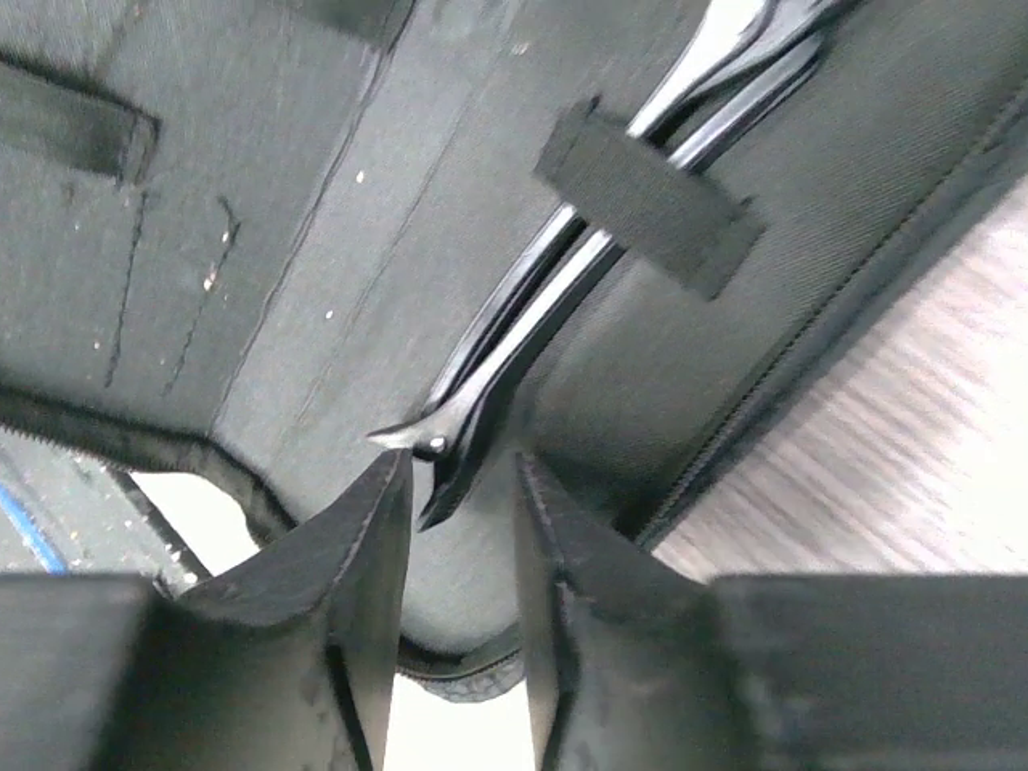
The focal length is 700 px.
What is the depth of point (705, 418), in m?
0.132
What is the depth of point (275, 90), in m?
0.154
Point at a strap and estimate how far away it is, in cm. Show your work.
Position in the image: (47, 119)
Endpoints: (13, 145), (37, 76)
Span in pixels = √((37 - 13)² + (145 - 76)²) = 73 px
True span ≈ 1.5 cm
Depth = focal length · true span / span in pixels = 700 · 1.5 / 73 = 14.4 cm
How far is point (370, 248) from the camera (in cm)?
16.8
